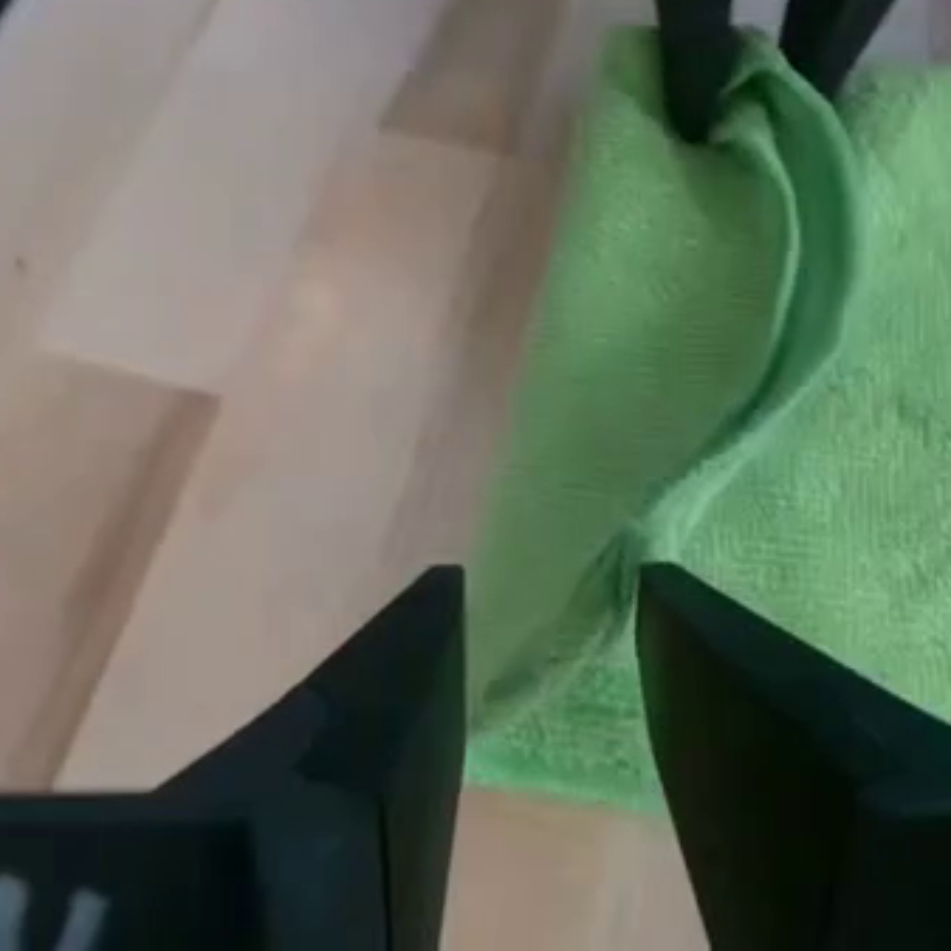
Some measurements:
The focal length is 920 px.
The TCP must translate sideways to align with the green towel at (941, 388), by 0.074 m right.
The camera is separated from the green towel by 0.163 m.
